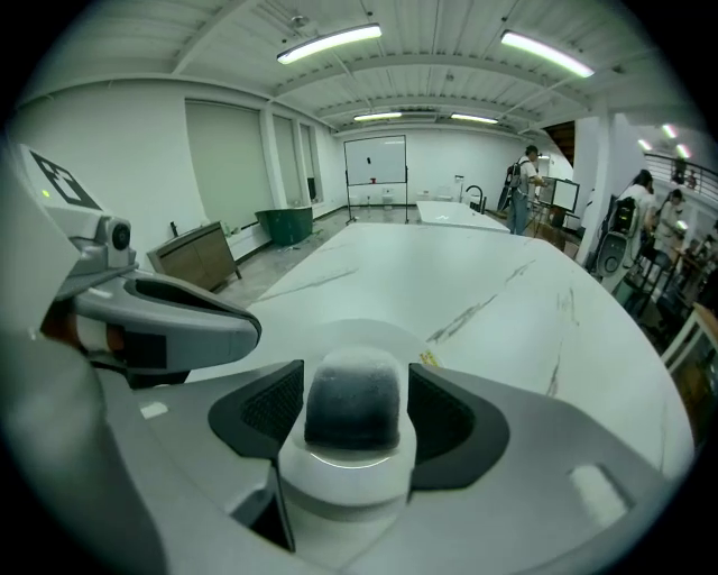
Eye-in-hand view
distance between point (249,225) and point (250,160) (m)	1.2
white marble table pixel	(471,282)
